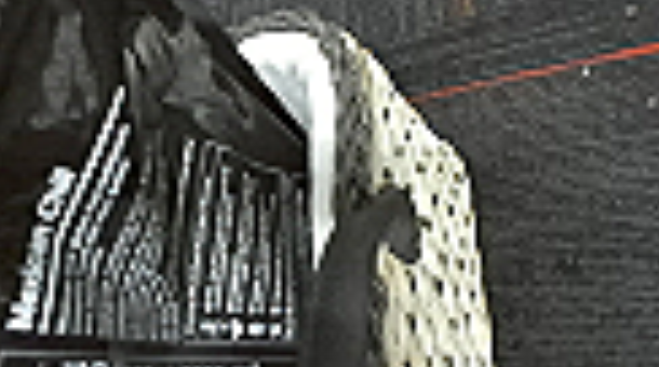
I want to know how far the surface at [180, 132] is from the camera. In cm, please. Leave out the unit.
15.5
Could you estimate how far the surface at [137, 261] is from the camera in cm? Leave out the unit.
13.7
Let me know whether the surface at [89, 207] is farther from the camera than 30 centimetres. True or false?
false
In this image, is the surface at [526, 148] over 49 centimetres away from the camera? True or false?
false
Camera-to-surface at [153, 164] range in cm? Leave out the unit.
14.3
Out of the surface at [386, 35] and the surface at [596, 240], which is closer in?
surface at [596, 240]
